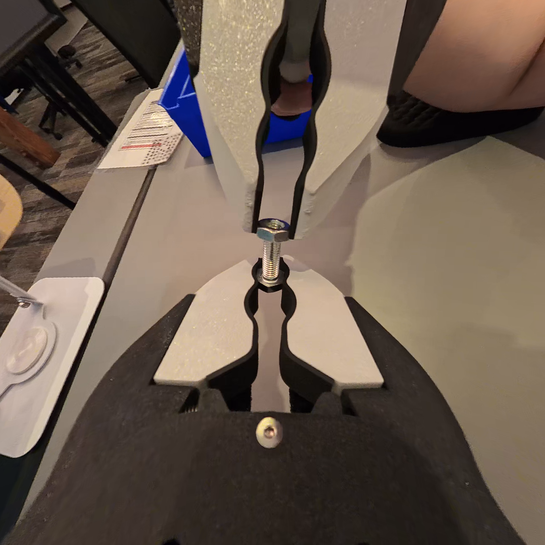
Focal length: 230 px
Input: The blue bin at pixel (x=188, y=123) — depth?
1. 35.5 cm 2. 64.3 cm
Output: 1.
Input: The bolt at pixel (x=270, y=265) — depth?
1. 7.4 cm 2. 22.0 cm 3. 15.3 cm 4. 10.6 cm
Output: 4.
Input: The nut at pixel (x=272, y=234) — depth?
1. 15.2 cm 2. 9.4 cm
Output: 2.
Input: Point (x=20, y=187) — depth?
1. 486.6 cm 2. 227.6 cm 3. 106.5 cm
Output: 2.
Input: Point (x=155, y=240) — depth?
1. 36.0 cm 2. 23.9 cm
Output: 1.
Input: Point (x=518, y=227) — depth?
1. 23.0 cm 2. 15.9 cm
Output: 1.
